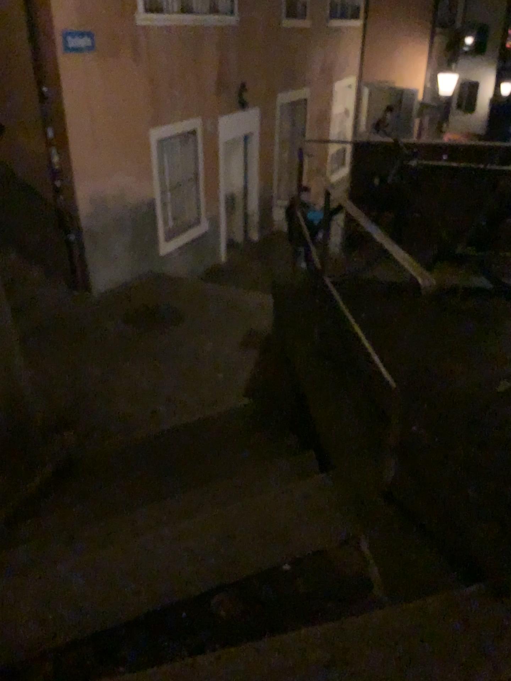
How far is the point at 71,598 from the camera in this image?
5.69ft

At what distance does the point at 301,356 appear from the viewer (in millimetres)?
3080

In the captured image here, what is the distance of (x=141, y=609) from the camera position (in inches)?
66.8

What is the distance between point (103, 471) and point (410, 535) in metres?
1.95

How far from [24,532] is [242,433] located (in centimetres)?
153

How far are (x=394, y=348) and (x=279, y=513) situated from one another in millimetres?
1372

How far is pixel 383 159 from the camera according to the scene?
12.0 feet

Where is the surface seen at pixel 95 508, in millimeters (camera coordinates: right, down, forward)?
(-702, 775, 2520)

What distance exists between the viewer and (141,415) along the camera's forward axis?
15.6 ft

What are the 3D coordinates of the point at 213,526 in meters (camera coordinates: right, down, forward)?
(-0.15, 0.70, 2.04)

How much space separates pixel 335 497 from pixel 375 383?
0.76 metres

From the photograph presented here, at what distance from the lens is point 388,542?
6.35 feet

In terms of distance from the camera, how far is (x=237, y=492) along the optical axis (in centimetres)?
247

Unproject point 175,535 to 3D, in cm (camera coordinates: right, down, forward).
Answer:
(-29, 73, 206)

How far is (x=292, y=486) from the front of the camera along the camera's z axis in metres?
2.31

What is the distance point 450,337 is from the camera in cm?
321
